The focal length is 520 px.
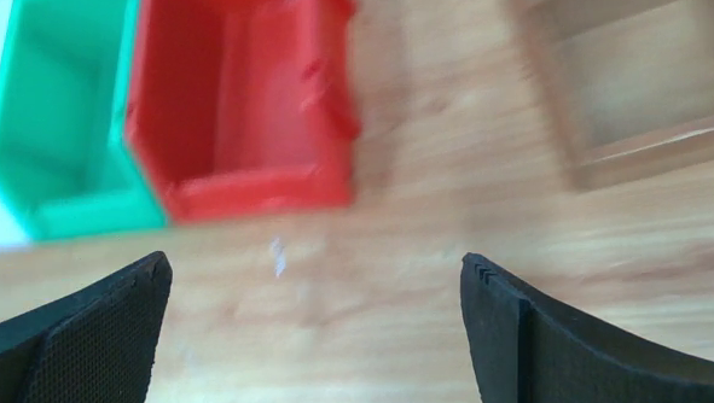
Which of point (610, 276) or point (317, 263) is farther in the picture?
point (317, 263)

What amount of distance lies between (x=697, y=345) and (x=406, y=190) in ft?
0.52

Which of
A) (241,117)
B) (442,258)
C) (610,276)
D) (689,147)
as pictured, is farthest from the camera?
(241,117)

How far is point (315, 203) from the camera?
0.963ft

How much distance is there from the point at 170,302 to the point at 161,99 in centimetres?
13.4

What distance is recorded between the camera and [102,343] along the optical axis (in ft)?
0.34

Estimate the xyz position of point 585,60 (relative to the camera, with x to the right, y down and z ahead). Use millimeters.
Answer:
(125, -77, 287)

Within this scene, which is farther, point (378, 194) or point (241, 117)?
point (241, 117)

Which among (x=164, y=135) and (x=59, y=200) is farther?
(x=59, y=200)

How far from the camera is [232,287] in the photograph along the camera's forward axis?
0.33 metres

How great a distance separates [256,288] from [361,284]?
0.07 m

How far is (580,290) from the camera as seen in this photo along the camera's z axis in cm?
26.2

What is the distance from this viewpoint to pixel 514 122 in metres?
0.30

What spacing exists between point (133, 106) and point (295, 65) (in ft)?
0.37

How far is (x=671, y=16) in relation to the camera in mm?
277

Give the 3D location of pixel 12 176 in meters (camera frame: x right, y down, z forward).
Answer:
(-0.232, -0.017, 0.339)

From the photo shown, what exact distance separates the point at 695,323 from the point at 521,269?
7.9 cm

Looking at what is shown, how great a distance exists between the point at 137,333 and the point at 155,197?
0.675ft

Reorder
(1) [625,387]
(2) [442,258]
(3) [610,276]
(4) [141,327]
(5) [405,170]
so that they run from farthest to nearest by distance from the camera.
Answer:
(5) [405,170] > (2) [442,258] > (3) [610,276] > (4) [141,327] > (1) [625,387]

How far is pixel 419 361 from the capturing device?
0.28 metres

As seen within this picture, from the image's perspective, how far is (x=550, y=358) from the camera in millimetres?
89

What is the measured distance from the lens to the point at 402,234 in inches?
11.85

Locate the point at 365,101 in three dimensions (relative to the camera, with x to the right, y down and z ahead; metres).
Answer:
(0.005, -0.064, 0.332)
